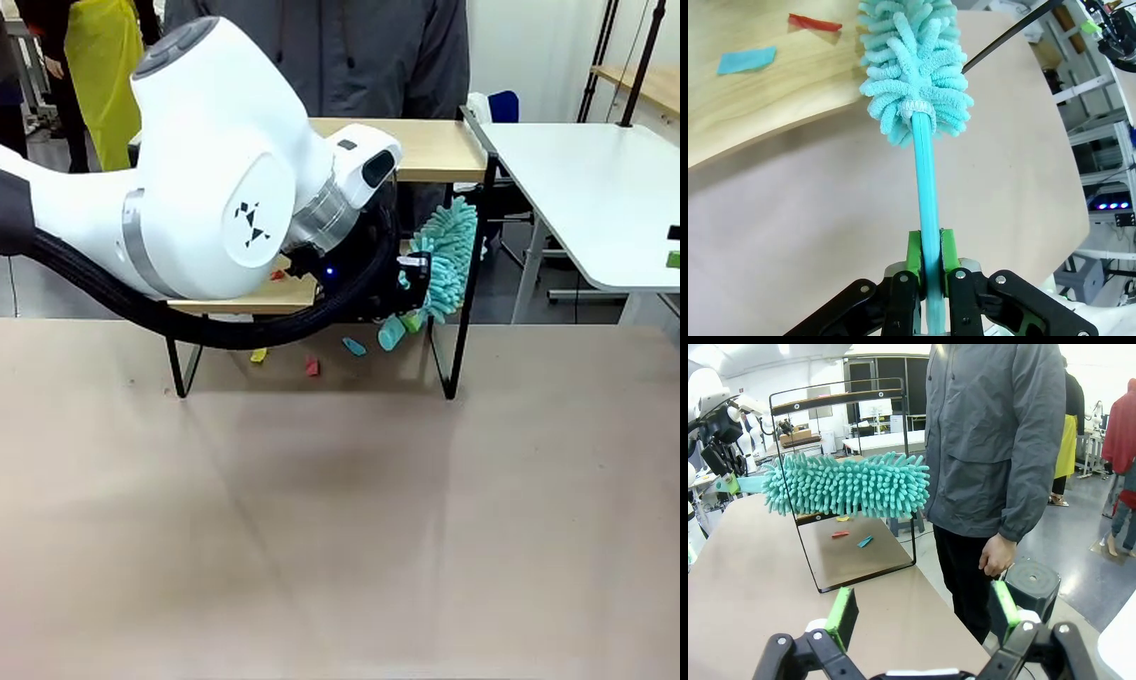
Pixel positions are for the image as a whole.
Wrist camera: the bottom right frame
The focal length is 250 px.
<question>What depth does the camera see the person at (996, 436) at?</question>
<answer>The camera is separated from the person at (996, 436) by 52.9 centimetres.</answer>
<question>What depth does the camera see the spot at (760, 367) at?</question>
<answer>The camera is separated from the spot at (760, 367) by 423.3 centimetres.</answer>
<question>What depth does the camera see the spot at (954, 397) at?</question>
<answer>The camera is separated from the spot at (954, 397) by 54.7 centimetres.</answer>
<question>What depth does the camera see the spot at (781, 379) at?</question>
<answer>The camera is separated from the spot at (781, 379) by 464.1 centimetres.</answer>
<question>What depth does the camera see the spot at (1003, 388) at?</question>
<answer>The camera is separated from the spot at (1003, 388) by 47.1 centimetres.</answer>
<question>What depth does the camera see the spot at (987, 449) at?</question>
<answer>The camera is separated from the spot at (987, 449) by 54.7 centimetres.</answer>
